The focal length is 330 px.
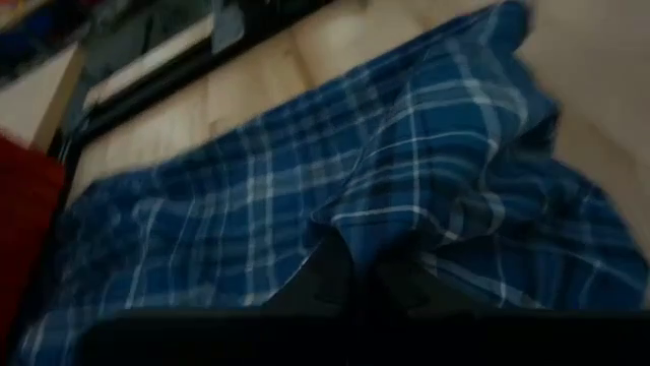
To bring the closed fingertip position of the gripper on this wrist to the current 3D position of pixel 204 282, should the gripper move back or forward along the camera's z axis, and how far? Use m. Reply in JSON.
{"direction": "forward", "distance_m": 0.155}

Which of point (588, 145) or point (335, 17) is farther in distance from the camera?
point (335, 17)

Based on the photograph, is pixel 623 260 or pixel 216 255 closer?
pixel 623 260

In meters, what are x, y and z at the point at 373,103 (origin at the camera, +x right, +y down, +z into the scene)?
(0.041, -0.074, 0.293)

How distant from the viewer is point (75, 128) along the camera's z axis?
54.0 cm

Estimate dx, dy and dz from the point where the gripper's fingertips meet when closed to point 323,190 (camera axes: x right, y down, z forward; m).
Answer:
(-0.013, -0.015, 0.167)

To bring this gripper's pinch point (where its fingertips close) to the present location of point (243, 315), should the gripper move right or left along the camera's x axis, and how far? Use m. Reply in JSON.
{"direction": "left", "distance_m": 0.019}

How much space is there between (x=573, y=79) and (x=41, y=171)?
56.8 cm

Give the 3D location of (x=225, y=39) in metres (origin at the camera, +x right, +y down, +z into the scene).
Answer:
(-0.151, -0.219, 0.487)

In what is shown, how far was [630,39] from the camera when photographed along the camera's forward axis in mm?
256

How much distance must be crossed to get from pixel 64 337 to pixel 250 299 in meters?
0.181

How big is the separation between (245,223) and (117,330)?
26.2 cm

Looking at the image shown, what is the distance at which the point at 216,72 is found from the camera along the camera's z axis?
486 mm

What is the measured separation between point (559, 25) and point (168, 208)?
1.327 ft

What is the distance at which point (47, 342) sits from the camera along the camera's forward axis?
282 millimetres

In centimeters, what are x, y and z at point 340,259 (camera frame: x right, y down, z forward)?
(0.3, 1.8, 7.9)

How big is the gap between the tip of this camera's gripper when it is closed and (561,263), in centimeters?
11.9

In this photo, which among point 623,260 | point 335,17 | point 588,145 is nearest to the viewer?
point 623,260

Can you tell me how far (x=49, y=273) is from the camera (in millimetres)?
346

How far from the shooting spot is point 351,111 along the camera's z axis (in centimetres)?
30.1

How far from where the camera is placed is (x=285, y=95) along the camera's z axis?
0.392 metres

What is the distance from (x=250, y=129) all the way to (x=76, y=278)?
223 millimetres

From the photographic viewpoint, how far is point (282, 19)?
1.549 feet

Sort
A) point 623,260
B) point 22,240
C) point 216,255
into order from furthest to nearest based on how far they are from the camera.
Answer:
point 22,240 > point 216,255 > point 623,260

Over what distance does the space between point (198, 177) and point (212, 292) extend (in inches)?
5.21

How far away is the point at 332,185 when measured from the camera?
275 millimetres

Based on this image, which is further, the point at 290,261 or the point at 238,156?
the point at 238,156
